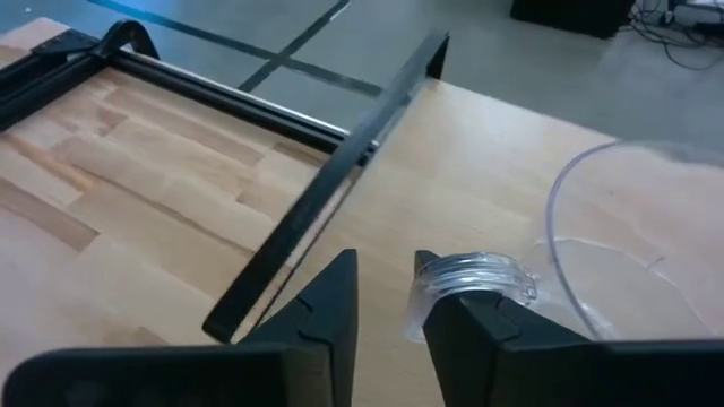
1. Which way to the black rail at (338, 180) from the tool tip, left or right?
left
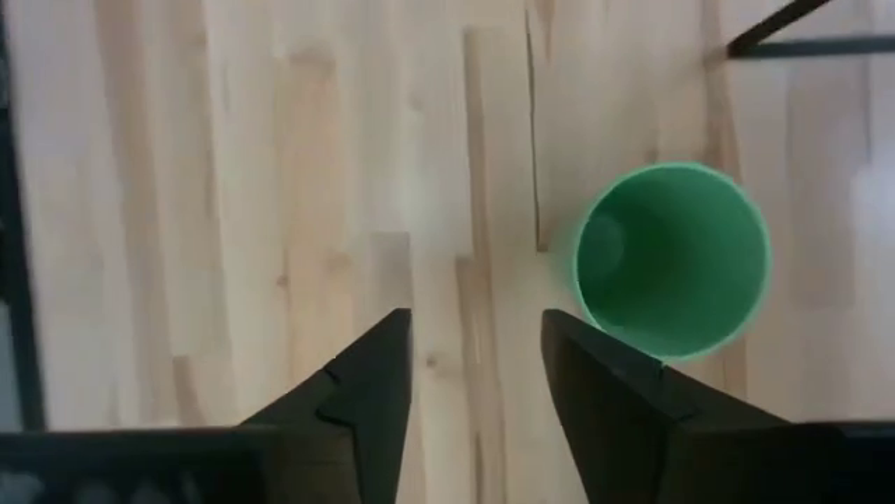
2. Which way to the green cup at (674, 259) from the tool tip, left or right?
right
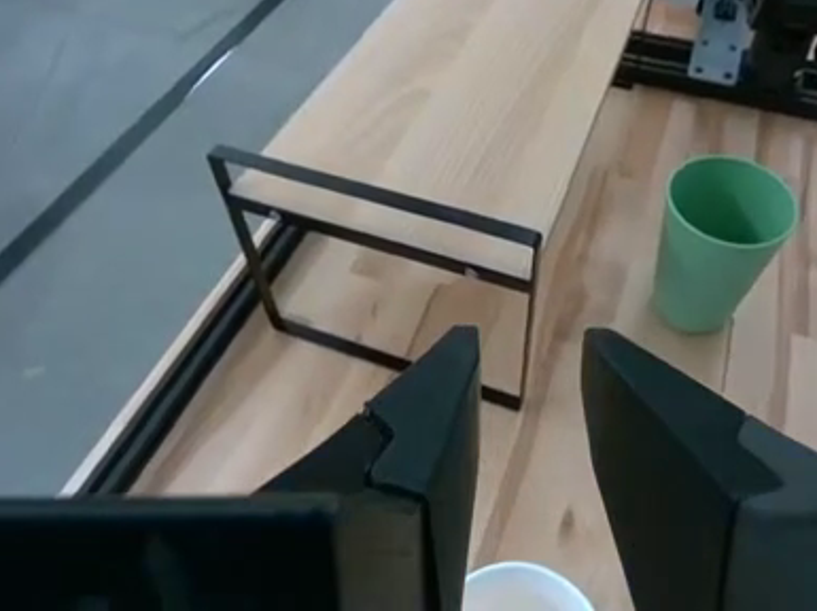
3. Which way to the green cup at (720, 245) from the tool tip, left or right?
right
